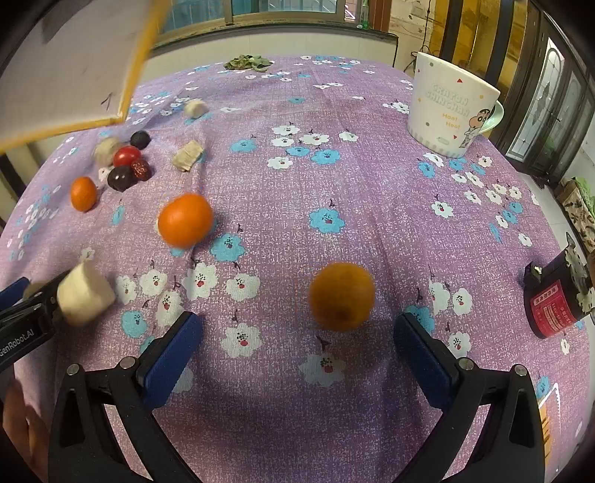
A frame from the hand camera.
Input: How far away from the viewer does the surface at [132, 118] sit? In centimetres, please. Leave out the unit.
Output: 28.1
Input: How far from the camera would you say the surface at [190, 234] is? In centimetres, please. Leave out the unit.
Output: 11.3
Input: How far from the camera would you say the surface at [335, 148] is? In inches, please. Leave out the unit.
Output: 7.7
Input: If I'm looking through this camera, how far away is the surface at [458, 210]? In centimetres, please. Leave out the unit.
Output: 15.5
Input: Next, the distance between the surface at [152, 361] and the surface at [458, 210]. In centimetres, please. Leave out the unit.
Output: 22.0
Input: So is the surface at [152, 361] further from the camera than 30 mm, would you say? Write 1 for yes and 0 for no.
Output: 1
